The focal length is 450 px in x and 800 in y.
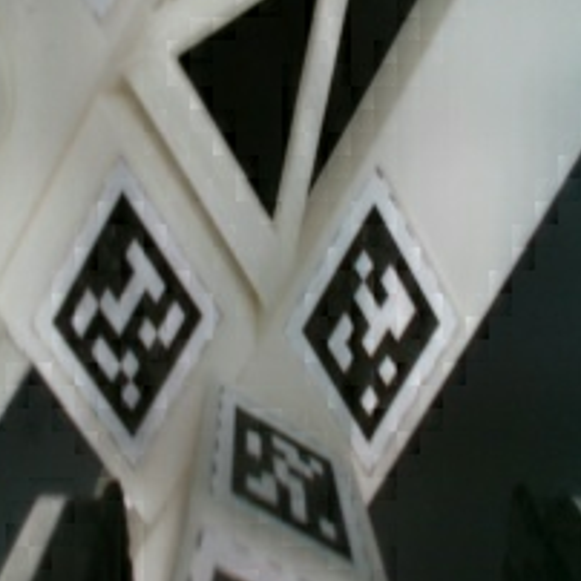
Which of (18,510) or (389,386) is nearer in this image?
(389,386)

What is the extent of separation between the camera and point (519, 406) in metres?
0.196

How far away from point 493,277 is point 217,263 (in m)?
0.054

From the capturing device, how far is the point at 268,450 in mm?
79

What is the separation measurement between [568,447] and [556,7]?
0.507 feet

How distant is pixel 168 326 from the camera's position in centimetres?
8.7

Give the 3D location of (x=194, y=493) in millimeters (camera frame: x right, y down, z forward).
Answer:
(-13, 16, 63)

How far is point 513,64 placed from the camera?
0.085 meters

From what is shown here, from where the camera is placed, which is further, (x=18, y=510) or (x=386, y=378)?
(x=18, y=510)

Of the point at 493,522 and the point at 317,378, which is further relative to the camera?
the point at 493,522

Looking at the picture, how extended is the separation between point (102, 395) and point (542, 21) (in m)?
0.092

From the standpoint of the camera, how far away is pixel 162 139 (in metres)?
0.089

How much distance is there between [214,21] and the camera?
0.290 feet

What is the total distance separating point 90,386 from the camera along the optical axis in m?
0.087

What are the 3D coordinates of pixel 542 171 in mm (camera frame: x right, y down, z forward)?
(48, -13, 88)

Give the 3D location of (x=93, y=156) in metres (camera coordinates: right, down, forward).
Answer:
(-0.035, -0.014, 0.081)

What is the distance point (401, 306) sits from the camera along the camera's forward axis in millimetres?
89

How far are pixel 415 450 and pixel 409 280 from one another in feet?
0.389

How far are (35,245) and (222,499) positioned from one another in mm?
47

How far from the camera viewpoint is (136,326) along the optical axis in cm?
8.6

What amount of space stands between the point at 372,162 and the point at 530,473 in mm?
159
